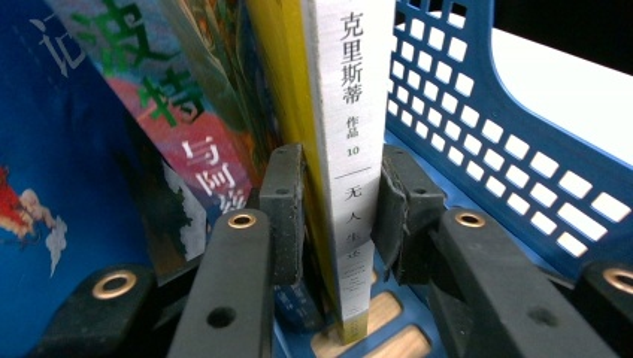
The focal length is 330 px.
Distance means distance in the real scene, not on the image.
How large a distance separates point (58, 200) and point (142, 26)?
81mm

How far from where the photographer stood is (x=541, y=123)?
16.8 cm

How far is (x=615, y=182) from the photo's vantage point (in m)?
0.148

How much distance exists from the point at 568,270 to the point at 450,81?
0.444 ft

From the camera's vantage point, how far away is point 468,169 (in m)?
0.230

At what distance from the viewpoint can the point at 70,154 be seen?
0.404ft

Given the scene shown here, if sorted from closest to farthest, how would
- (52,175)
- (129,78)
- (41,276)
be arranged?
(129,78) → (41,276) → (52,175)

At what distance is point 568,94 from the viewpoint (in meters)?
0.321

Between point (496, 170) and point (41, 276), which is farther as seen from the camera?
point (496, 170)

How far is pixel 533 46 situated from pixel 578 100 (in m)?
0.107

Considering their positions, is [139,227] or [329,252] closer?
[329,252]

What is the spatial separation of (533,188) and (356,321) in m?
0.131

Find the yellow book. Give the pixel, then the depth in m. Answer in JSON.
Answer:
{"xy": [350, 112], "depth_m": 0.072}

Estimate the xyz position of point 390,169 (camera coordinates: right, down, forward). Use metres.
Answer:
(0.021, -0.003, 0.094)

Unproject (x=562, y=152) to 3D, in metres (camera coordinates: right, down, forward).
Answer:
(0.125, -0.014, 0.164)

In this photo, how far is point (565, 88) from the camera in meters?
0.327

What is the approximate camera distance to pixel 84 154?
0.134 m

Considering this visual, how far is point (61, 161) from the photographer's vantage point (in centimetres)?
11.6
